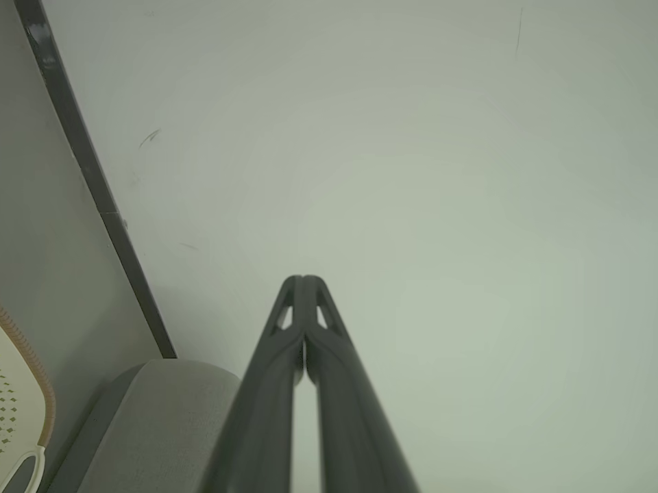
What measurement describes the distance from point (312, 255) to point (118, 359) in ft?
1.933

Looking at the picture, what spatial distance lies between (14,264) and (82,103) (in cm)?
36.7

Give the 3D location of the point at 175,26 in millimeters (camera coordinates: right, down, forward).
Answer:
(-297, -428, 629)

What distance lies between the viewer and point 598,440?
127.6 cm

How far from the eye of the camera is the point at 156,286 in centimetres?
91.5

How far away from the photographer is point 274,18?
63.6 centimetres

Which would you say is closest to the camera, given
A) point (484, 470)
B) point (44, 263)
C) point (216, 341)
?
point (44, 263)

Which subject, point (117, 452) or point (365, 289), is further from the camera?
point (365, 289)

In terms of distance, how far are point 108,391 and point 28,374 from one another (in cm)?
38.4

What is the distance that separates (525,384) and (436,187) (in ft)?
2.638

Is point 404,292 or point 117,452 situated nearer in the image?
point 117,452

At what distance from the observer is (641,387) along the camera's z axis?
1135mm

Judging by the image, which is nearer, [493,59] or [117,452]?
[117,452]

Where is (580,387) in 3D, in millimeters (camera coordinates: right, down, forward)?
(863, 485, 1132)

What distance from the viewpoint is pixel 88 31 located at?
61.9 cm

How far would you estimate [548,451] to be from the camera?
1308mm

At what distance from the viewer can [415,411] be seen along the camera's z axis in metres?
1.199

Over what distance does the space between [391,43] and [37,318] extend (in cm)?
87.6

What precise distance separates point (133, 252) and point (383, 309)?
71.0 cm

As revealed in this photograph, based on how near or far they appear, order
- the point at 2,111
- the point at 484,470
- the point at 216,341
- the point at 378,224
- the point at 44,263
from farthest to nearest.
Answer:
the point at 484,470 > the point at 216,341 > the point at 378,224 > the point at 44,263 > the point at 2,111

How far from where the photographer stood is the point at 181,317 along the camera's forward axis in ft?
3.197

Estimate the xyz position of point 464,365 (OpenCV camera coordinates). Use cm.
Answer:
(44.1, 38.9, 108.3)

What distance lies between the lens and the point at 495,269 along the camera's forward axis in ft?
2.966
